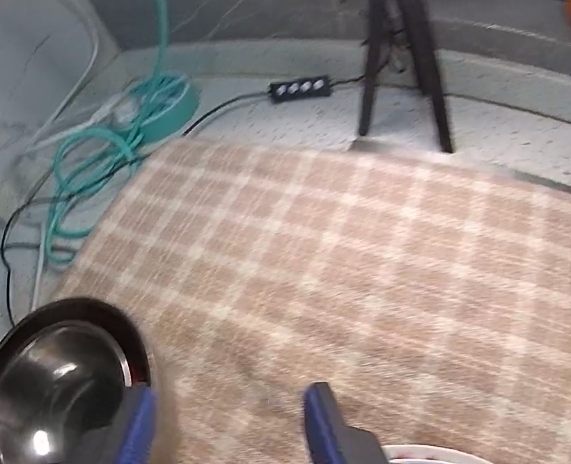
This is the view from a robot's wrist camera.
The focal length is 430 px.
Operator: How much distance separates the camera from the spot at pixel (244, 117), in metres? Digits only.
Robot: 0.473
Operator: Find the distance between the spot at pixel (118, 10) and the camera. Measure in metres. Digits only.
Robot: 0.520
Operator: Need to know how much deeper the spot at pixel (287, 79) is than the spot at pixel (368, 449). Measure in metres. Digits only.
Robot: 0.412
Operator: Estimate the camera's range to the spot at pixel (528, 412). Measure in metres. Digits only.
Robot: 0.201
Operator: What distance is the spot at pixel (329, 461) from the camera at, in metres? Digits only.
Robot: 0.086
Operator: What's the length of the vector from the spot at pixel (201, 361) to the spot at pixel (329, 461), in metres? Digits only.
Robot: 0.199
